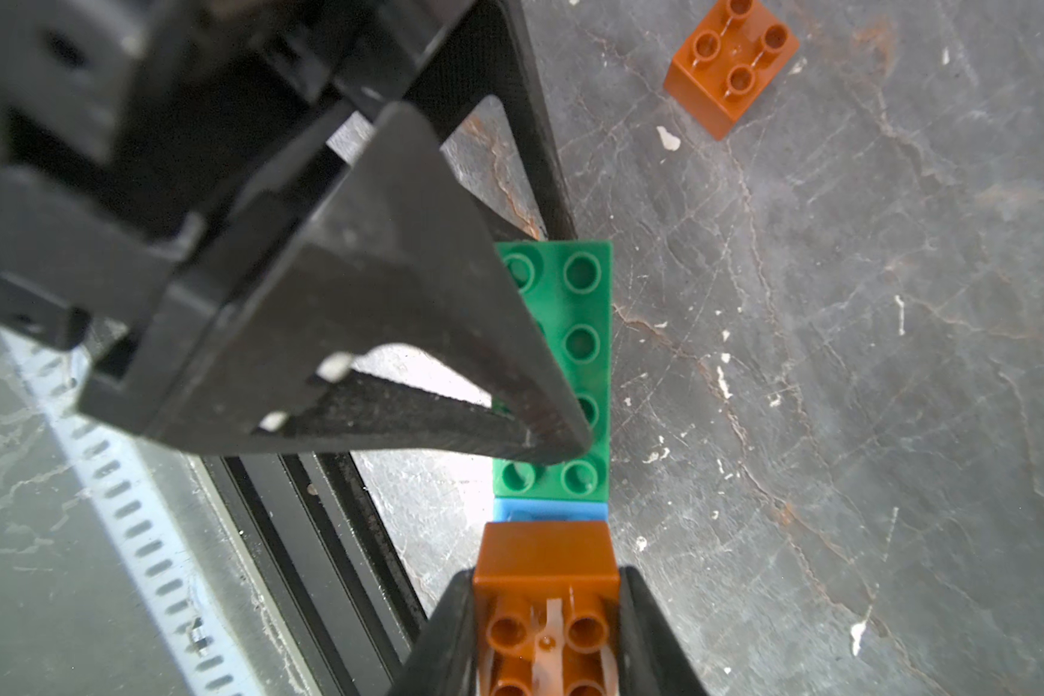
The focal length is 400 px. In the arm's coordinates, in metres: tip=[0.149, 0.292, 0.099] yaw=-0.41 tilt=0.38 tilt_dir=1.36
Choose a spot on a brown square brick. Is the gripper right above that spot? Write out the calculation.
Brown square brick: at (548, 625)
Where the gripper would land: (547, 590)
Offset right in the picture ≈ 0.000 m
Offset up in the picture ≈ -0.003 m
Picture right, in the arm's axes = (cos(yaw), sin(yaw)) = (cos(-0.41), sin(-0.41)) = (0.917, -0.399)
Picture up, in the arm's axes = (-sin(yaw), cos(yaw)) = (0.399, 0.917)
Move = offset right × picture right + offset up × picture up = 0.000 × (0.917, -0.399) + (-0.003) × (0.399, 0.917) = (-0.001, -0.003) m
Goal = tip + move = (0.149, 0.292) + (-0.001, -0.003) = (0.148, 0.289) m
Length of the move = √((-0.001)² + (-0.003)²) = 0.003 m
Lined up (within 0.02 m)? 0.003 < 0.02, so yes
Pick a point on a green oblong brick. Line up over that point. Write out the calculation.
Green oblong brick: at (578, 351)
Where the gripper would land: (547, 590)
Offset right in the picture ≈ 0.007 m
Offset up in the picture ≈ 0.052 m
Picture right, in the arm's axes = (cos(yaw), sin(yaw)) = (cos(-0.41), sin(-0.41)) = (0.917, -0.399)
Picture up, in the arm's axes = (-sin(yaw), cos(yaw)) = (0.399, 0.917)
Move = offset right × picture right + offset up × picture up = 0.007 × (0.917, -0.399) + 0.052 × (0.399, 0.917) = (0.027, 0.045) m
Goal = tip + move = (0.149, 0.292) + (0.027, 0.045) = (0.176, 0.337) m
Length of the move = √(0.027² + 0.045²) = 0.052 m
Lined up before moving (within 0.02 m)? 0.052 ≥ 0.02, so no
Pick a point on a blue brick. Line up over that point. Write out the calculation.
Blue brick: at (551, 513)
Where the gripper would land: (547, 590)
Offset right in the picture ≈ 0.000 m
Offset up in the picture ≈ 0.011 m
Picture right, in the arm's axes = (cos(yaw), sin(yaw)) = (cos(-0.41), sin(-0.41)) = (0.917, -0.399)
Picture up, in the arm's axes = (-sin(yaw), cos(yaw)) = (0.399, 0.917)
Move = offset right × picture right + offset up × picture up = 0.000 × (0.917, -0.399) + 0.011 × (0.399, 0.917) = (0.004, 0.010) m
Goal = tip + move = (0.149, 0.292) + (0.004, 0.010) = (0.153, 0.302) m
Length of the move = √(0.004² + 0.010²) = 0.011 m
Lined up before moving (within 0.02 m)? 0.011 < 0.02, so yes
